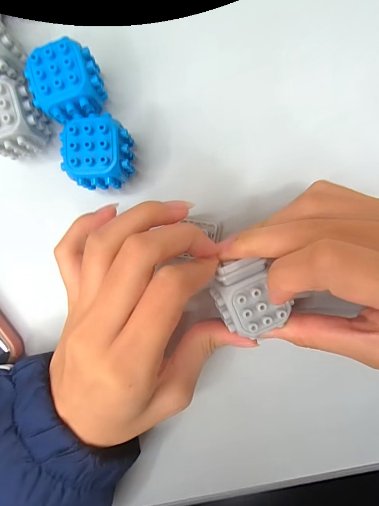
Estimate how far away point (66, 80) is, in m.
0.154
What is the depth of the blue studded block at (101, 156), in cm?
17.1
